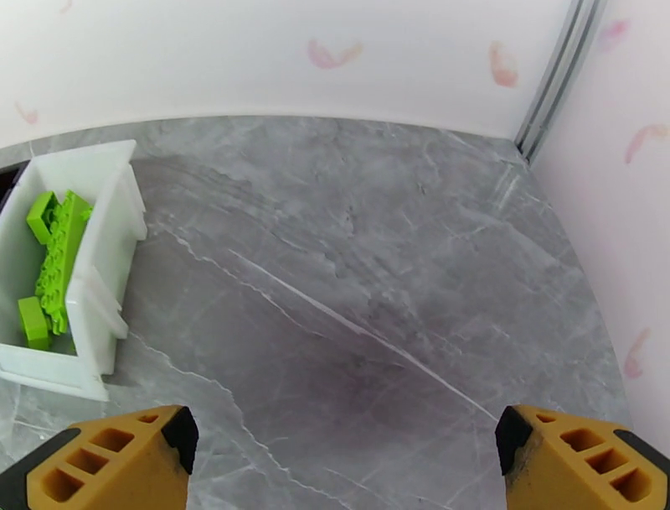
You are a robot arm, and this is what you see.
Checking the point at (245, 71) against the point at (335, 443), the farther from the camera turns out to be the point at (245, 71).
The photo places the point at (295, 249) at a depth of 278 mm.
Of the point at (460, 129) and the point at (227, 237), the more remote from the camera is the point at (460, 129).
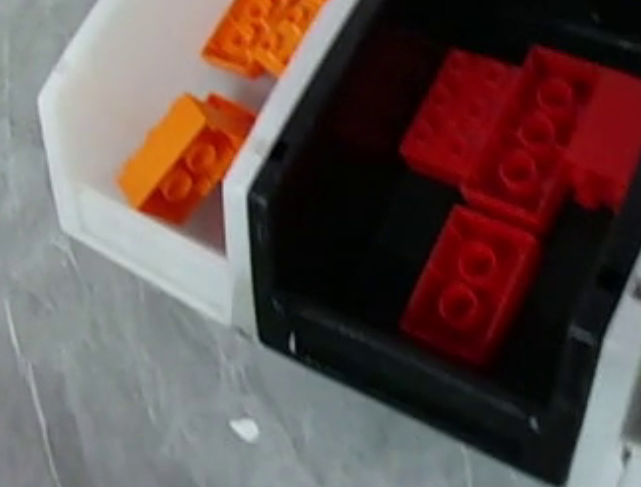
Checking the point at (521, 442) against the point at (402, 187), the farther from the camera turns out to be the point at (402, 187).
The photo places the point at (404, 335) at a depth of 287 mm.
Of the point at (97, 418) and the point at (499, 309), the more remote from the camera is the point at (97, 418).
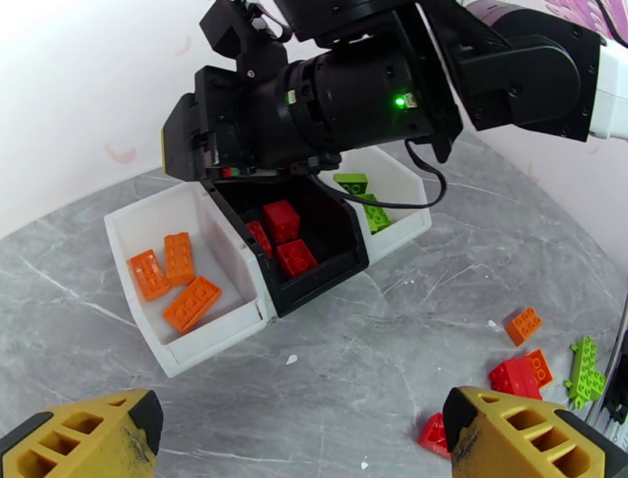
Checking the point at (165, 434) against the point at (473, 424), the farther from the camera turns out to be the point at (165, 434).
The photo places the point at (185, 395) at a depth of 275 mm.
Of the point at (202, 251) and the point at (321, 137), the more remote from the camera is the point at (202, 251).
